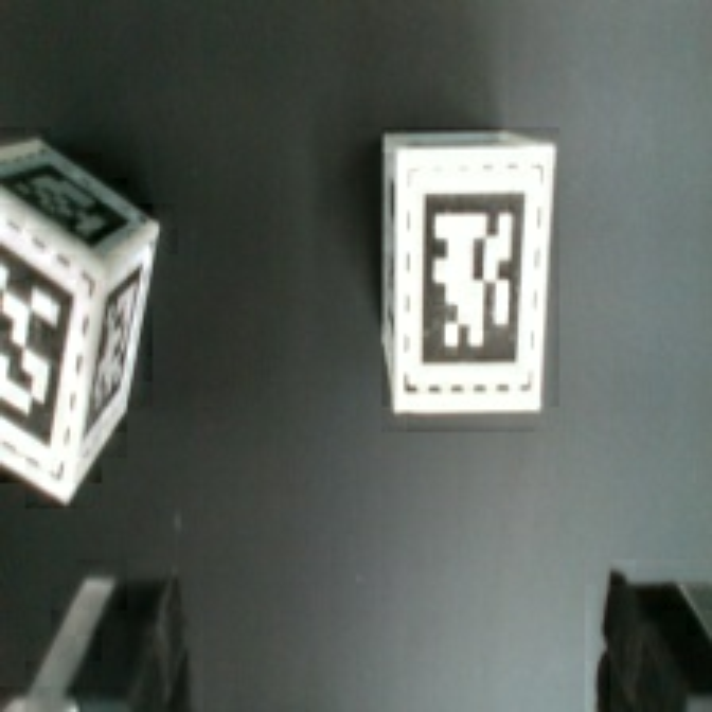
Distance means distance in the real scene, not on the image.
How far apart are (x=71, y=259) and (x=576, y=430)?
124mm

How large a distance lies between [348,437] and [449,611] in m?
0.04

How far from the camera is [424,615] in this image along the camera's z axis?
5.74 inches

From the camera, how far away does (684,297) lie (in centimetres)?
13.4

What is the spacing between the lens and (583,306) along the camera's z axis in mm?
133

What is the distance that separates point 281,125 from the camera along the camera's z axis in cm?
12.3

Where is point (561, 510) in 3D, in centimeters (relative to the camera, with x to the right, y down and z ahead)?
(5.6, 2.5, 14.2)

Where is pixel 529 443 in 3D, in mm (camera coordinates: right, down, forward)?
(46, 14, 139)

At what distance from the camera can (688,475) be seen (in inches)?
5.59

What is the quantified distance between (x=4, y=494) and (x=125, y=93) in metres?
0.07

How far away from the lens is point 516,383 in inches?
4.06

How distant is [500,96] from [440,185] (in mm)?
37

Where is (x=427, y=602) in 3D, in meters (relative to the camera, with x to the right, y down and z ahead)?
(0.019, 0.041, 0.145)

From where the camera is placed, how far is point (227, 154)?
0.12m

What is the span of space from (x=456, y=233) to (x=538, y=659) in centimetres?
8.9

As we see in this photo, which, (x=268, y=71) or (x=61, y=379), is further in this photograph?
(x=268, y=71)

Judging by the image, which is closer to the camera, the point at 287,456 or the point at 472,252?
the point at 472,252

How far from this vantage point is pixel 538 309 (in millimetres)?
101

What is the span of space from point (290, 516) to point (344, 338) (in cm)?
3.3

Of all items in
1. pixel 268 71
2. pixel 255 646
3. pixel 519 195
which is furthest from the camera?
pixel 255 646

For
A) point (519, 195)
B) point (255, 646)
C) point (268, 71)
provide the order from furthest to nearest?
point (255, 646) > point (268, 71) > point (519, 195)

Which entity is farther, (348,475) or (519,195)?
(348,475)

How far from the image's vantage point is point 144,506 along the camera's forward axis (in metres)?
0.14
